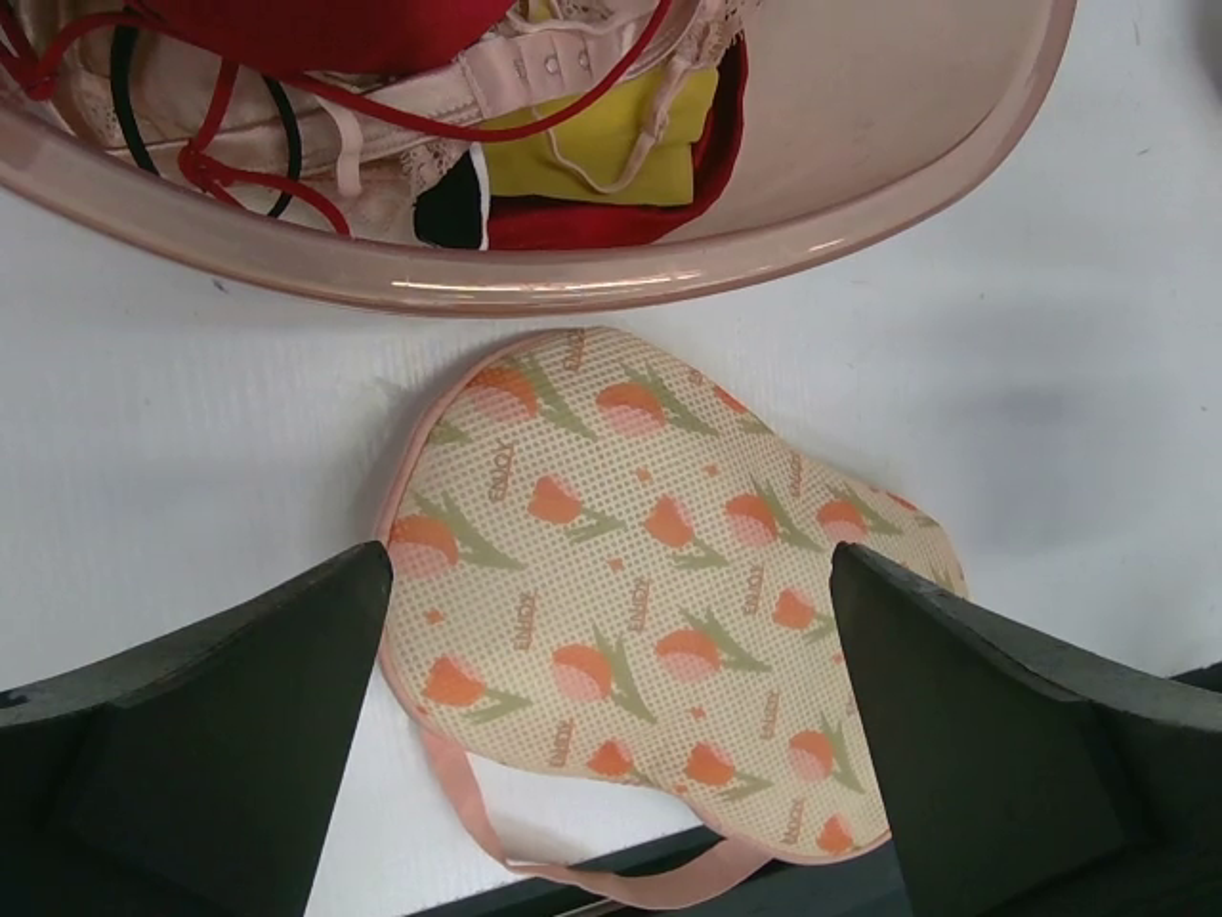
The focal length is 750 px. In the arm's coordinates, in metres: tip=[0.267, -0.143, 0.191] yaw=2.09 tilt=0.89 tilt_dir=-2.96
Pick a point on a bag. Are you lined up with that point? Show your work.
Bag: at (608, 543)
Going straight down, the gripper lands at: (469, 494)
Error right in the image ~ 0.055 m
Error up in the image ~ -0.021 m
Image right, in the arm's axes = (cos(yaw), sin(yaw)) = (cos(2.09), sin(2.09)) = (-0.496, 0.868)
Image up, in the arm's axes = (-sin(yaw), cos(yaw)) = (-0.868, -0.496)
Move = error right * image right + error up * image up = 0.055 * (-0.496, 0.868) + (-0.021) * (-0.868, -0.496) = (-0.009, 0.058) m
Target = tip + move = (0.267, -0.143) + (-0.009, 0.058) = (0.258, -0.085) m
Distance to move = sqrt((-0.009)**2 + 0.058**2) = 0.059 m
Lined up (within 0.02 m)? 0.059 >= 0.02, so no
